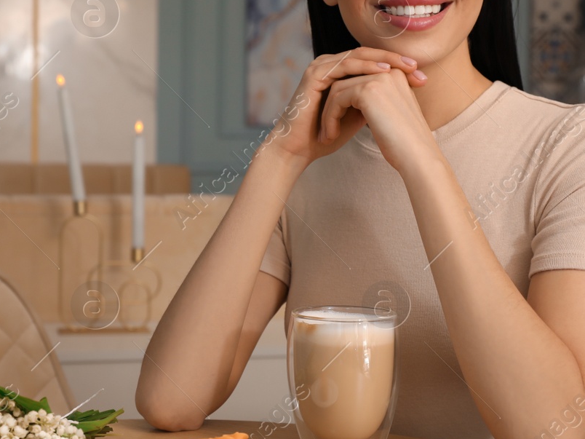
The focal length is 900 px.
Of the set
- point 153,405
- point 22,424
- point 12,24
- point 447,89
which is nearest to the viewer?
point 22,424

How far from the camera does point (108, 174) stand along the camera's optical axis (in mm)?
4569

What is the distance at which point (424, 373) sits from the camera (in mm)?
1189

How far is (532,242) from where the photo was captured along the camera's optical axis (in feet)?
3.76

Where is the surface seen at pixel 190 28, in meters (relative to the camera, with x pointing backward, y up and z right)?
(-4.81, 1.03, -0.55)

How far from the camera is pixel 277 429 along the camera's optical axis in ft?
3.60

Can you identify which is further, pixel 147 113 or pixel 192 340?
pixel 147 113

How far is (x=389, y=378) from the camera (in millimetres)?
921

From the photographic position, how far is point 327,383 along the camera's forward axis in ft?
2.95

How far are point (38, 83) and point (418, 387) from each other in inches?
151

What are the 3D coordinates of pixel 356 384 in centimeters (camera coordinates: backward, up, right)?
(-90, -16, 6)

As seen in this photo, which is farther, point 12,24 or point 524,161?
point 12,24

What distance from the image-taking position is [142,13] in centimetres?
469

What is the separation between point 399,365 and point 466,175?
0.40m

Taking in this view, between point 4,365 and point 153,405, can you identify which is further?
point 4,365

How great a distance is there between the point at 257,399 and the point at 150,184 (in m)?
2.72

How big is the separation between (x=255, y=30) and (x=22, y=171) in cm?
147

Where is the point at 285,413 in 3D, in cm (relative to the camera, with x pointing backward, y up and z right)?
(-202, -43, -2)

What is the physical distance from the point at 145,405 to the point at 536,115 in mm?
650

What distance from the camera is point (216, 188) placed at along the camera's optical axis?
15.6 ft

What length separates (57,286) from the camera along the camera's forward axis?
2.00m

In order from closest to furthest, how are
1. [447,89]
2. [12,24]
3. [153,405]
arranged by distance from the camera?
1. [153,405]
2. [447,89]
3. [12,24]

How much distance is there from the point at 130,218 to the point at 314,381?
1.24 m
